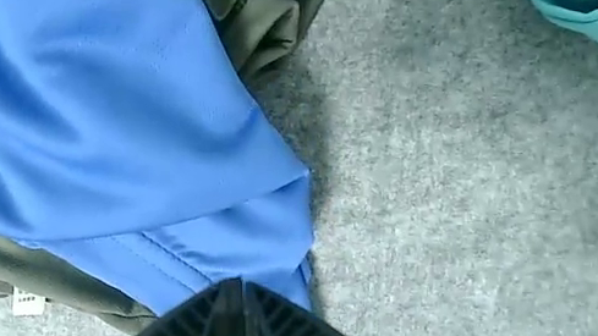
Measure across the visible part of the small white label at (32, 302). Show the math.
Physical size ≈ 1.5 cm
Edges: (12, 302), (45, 302)
Apparent size = 45 - 12 = 33 px
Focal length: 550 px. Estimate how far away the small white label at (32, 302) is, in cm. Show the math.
Distance = focal length · physical size / apparent size = 550 · 1.5 / 33 = 25.0 cm
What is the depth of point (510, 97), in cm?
21.9
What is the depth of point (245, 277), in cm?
21.5
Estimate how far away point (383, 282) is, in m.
0.243
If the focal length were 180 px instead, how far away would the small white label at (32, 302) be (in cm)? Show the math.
Distance = focal length · physical size / apparent size = 180 · 1.5 / 33 = 8.2 cm
